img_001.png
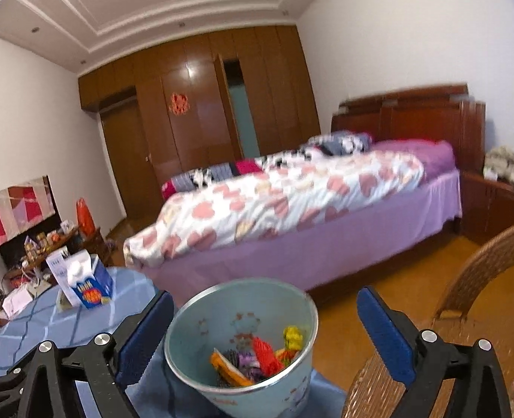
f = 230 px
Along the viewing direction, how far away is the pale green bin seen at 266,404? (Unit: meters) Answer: Estimated at 0.22 m.
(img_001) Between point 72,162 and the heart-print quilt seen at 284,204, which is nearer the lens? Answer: That's the heart-print quilt seen at 284,204.
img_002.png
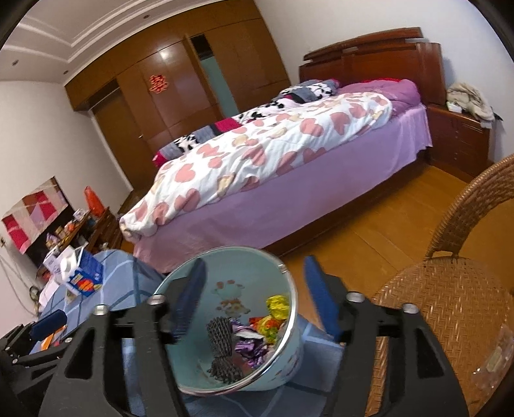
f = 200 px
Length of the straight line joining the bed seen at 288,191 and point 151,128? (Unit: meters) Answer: The distance is about 2.95 m.
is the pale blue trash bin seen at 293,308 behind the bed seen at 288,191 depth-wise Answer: Nope
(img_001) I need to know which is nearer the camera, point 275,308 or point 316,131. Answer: Closer: point 275,308
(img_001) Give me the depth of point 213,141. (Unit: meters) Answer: I'd estimate 3.30 m.
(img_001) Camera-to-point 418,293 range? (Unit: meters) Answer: Close to 0.90 m.
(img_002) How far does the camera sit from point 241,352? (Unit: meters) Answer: About 0.24 m from the camera.
